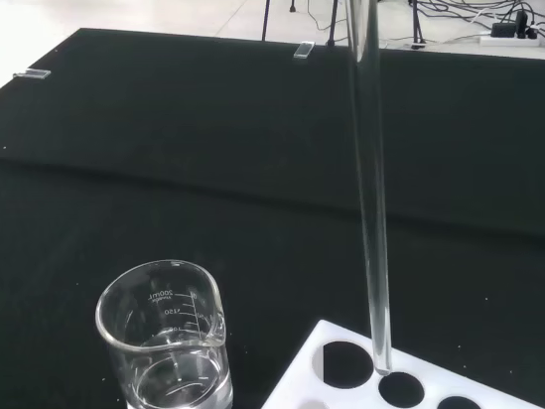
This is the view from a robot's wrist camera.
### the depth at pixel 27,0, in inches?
Roughly 117.3 inches

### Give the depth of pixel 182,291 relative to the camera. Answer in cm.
Roughly 36.9 centimetres

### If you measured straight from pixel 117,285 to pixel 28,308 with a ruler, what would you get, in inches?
Roughly 6.3 inches

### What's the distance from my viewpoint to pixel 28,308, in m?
Roughly 0.466 metres

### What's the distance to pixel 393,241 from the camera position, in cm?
Roughly 50.7 centimetres

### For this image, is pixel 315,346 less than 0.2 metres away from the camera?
No

